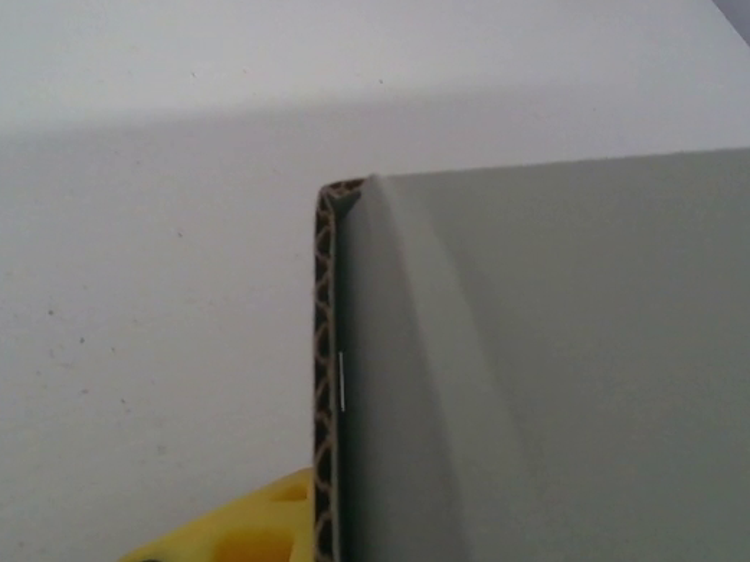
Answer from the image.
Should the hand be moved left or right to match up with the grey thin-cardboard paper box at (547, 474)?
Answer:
Right, no doubt.
